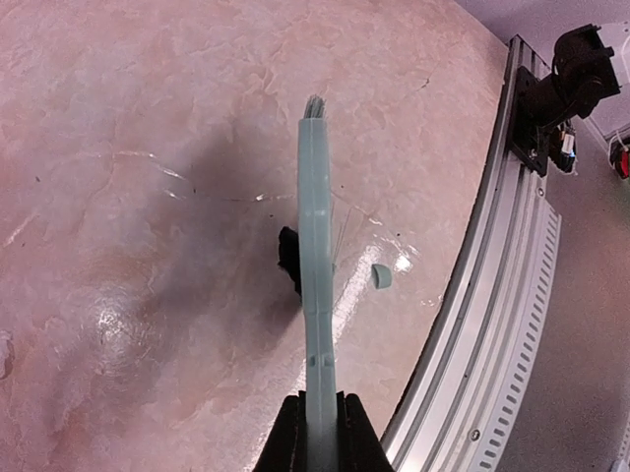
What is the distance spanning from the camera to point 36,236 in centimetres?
17.2

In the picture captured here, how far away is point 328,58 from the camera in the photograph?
0.949 feet

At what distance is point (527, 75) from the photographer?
417 mm

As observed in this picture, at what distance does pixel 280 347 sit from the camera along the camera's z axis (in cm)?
21.0

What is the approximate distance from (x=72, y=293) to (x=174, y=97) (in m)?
0.154

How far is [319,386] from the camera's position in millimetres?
88

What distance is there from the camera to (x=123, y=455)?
0.157 m

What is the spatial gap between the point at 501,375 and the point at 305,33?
361 mm

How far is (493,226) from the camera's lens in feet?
1.000

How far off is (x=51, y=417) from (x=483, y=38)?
2.083 feet

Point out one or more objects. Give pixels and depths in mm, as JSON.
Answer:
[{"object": "black paper scrap", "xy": [287, 260], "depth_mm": 227}, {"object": "brush", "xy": [315, 226], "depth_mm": 109}]

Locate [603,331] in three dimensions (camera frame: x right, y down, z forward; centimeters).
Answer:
(39.0, 12.9, 34.5)

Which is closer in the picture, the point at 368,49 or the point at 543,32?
the point at 368,49

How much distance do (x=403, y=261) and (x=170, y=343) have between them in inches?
6.83

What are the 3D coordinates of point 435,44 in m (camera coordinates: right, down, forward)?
(0.144, -0.232, 0.360)

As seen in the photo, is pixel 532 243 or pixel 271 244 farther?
pixel 532 243

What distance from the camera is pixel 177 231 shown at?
0.678 feet

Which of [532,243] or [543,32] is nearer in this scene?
[532,243]
